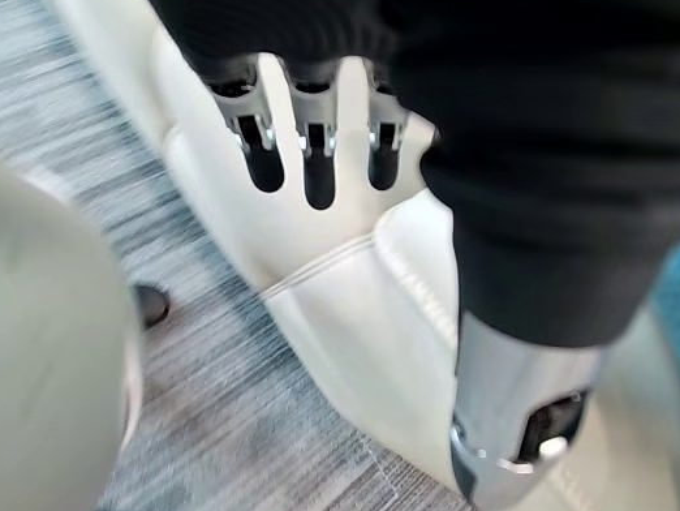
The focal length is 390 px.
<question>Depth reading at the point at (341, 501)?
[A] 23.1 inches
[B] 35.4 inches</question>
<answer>[A]</answer>
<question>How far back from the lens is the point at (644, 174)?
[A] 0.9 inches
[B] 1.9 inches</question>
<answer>[B]</answer>
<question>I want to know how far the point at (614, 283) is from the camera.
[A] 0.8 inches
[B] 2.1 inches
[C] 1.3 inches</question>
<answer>[B]</answer>
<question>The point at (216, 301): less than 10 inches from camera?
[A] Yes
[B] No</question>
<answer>[B]</answer>
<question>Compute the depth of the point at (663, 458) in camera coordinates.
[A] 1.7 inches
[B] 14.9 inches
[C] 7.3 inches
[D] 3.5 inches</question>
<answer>[C]</answer>
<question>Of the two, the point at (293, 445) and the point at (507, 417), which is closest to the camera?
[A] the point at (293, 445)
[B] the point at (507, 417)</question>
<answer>[B]</answer>
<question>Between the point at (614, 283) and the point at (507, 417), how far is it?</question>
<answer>1.3 inches</answer>
